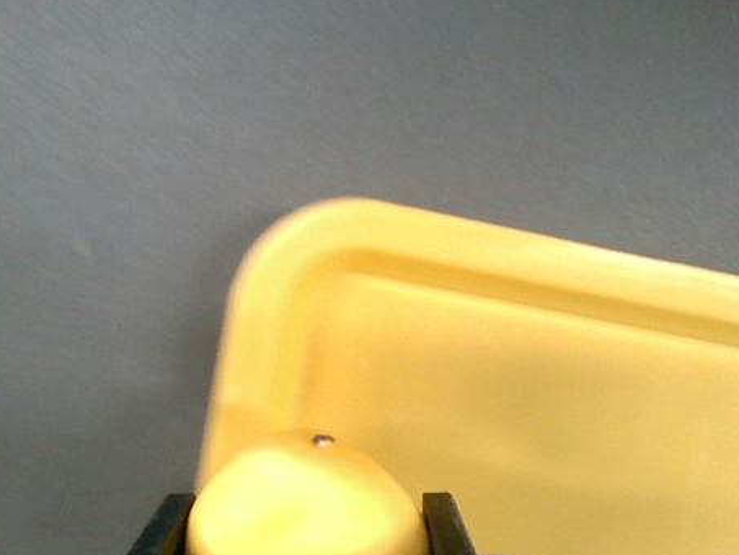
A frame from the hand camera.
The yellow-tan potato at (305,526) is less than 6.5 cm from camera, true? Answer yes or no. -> no
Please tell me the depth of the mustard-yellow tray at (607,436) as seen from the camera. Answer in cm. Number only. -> 22.6
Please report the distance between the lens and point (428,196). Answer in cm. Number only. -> 21.7
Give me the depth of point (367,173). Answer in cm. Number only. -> 21.4
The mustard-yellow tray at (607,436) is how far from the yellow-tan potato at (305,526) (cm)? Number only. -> 13.8
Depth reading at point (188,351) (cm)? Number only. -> 21.3
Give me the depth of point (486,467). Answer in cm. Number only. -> 22.2
